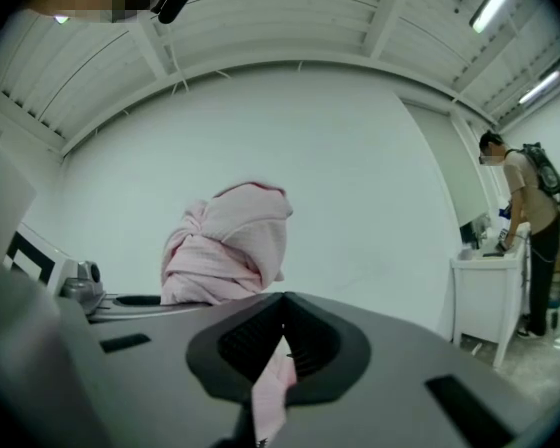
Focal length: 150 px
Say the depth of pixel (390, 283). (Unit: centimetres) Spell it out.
Sixty-eight centimetres
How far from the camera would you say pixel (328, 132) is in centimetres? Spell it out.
Eighty-three centimetres
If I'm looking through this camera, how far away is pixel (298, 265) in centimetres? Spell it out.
Seventy centimetres
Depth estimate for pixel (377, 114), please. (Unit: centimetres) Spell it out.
Eighty-eight centimetres
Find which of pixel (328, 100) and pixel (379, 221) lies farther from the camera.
Pixel (328, 100)
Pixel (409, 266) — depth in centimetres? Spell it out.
Sixty-nine centimetres
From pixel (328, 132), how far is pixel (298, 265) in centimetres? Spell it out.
Eighty-two centimetres
